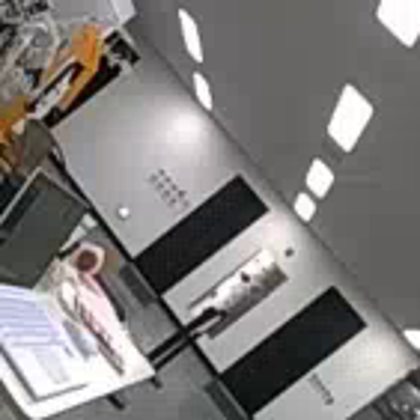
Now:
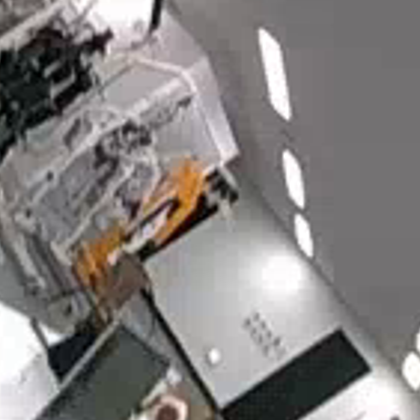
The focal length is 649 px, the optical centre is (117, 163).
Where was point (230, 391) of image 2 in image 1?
[141, 242]
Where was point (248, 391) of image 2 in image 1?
[158, 240]
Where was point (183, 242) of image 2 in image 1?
[87, 106]
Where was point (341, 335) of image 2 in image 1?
[240, 182]
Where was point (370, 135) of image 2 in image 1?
out of view
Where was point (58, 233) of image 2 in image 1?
out of view
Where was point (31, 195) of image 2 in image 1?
out of view
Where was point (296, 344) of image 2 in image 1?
[199, 194]
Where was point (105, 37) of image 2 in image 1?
out of view
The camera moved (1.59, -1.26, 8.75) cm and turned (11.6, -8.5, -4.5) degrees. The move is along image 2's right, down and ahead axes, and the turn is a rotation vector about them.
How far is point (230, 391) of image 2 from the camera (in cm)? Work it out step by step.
Match in image 1: (141, 242)
Lens distortion: small
With the camera's turn undone = (141, 242) rotated by (-11.6, 8.5, 4.5) degrees = (230, 389)
Shift in y = 389 - 391 = -2 px, too small to triangulate
Depth by eye ≈ 816.0 cm
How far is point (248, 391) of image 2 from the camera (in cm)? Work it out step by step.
Match in image 1: (158, 240)
Lens distortion: small
With the camera's turn undone = (158, 240) rotated by (-11.6, 8.5, 4.5) degrees = (249, 389)
Shift in y = 389 - 391 = -2 px, too small to triangulate
Depth by eye ≈ 816.1 cm
